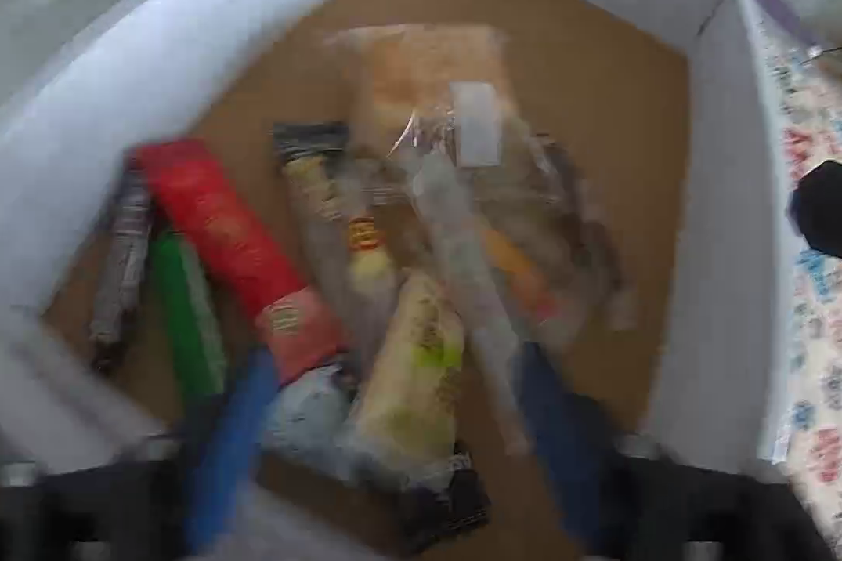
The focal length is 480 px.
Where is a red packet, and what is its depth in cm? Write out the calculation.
Pixel: (192, 190)
Edge pixels: (208, 270), (266, 230)
Apparent size = √((266 - 208)² + (270 - 230)²) = 70 px
Actual size ≈ 3.4 cm
Depth = focal length × actual size / apparent size = 480 × 3.4 / 70 = 23.3 cm
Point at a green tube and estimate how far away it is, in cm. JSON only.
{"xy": [192, 328], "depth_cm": 20.1}
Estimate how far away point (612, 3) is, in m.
0.373
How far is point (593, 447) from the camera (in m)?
0.076
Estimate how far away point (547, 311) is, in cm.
23.5
